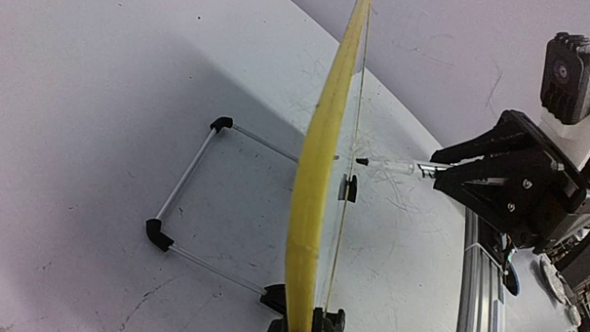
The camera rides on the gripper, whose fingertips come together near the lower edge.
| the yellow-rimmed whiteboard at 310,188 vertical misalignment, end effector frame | 5.7 cm up |
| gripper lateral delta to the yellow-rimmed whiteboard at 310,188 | 0.1 cm right |
